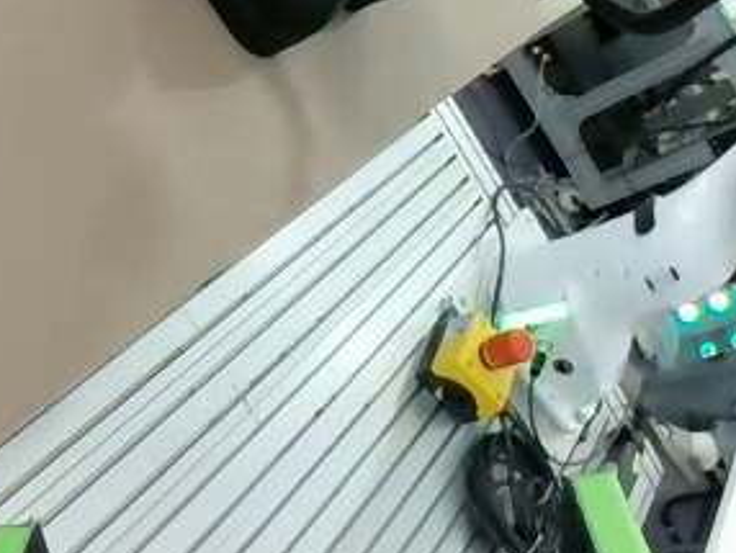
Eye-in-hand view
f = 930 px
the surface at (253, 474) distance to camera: 73.4 centimetres
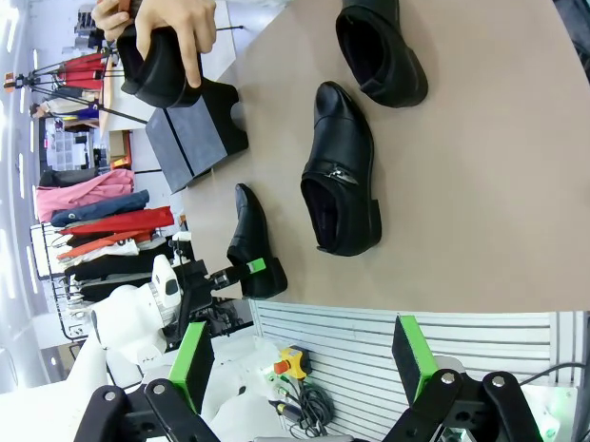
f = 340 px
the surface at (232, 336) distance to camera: 139.8 centimetres
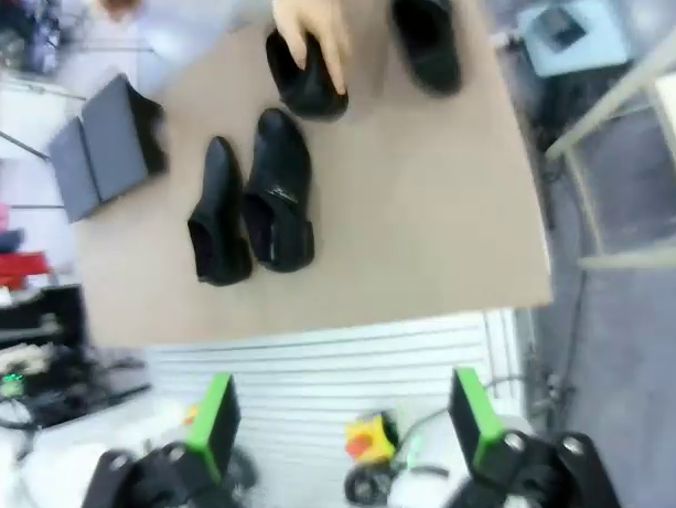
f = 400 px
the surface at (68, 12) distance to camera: 264.0 centimetres
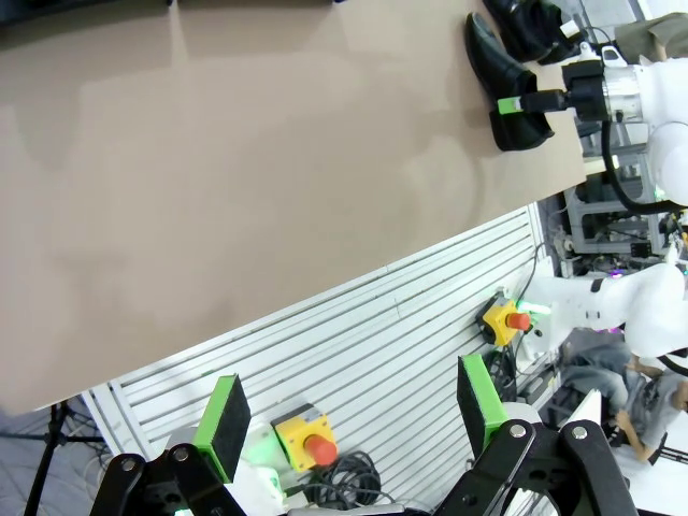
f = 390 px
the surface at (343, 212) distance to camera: 47.1 centimetres
